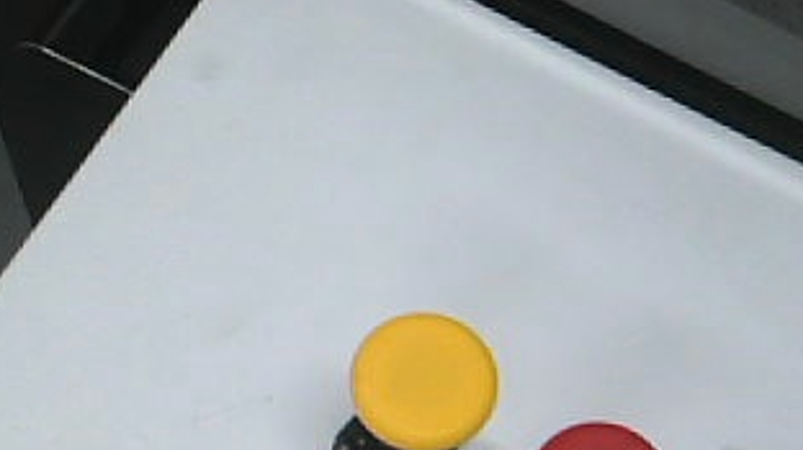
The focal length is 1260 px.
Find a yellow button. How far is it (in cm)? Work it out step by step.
Location: (425, 376)
Endpoints: (353, 384), (498, 384)
Size in pixels = 498 - 353 = 145 px
Actual size ≈ 3.7 cm
Depth = focal length × actual size / size in pixels = 1260 × 3.7 / 145 = 32.2 cm
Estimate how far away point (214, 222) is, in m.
0.408
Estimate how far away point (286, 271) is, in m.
0.406
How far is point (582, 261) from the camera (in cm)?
42.9
